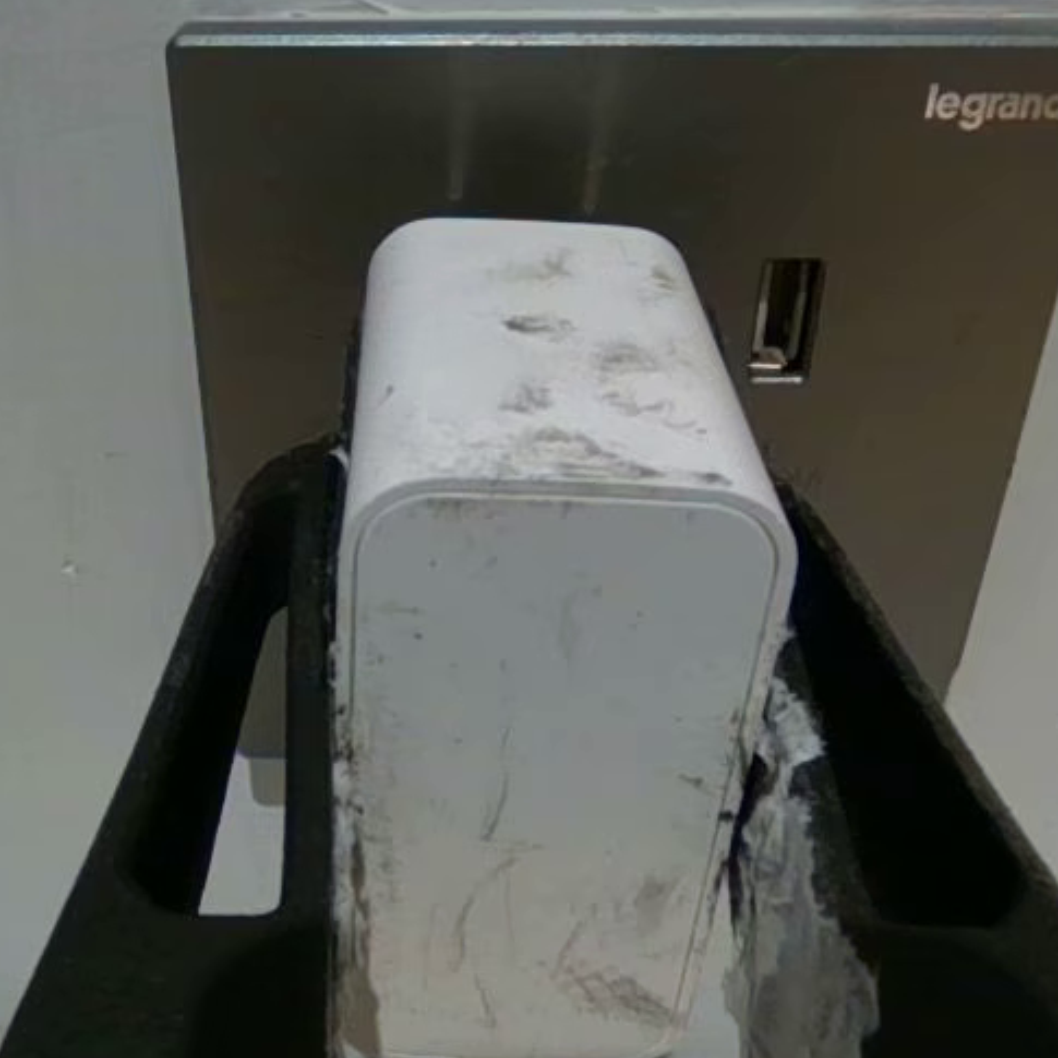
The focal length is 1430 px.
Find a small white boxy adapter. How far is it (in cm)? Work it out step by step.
Pixel: (572, 561)
Edges: (336, 673), (765, 692)
Apparent span = sqrt((765 - 336)^2 + (692 - 673)^2) = 429 px
Actual span ≈ 3.0 cm
Distance from the camera = focal length * actual span / apparent span = 1430 * 3.0 / 429 = 10.0 cm
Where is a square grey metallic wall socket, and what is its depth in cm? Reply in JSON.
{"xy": [843, 151], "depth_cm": 12.8}
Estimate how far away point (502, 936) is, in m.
0.109
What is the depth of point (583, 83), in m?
0.126
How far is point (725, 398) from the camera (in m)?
0.102
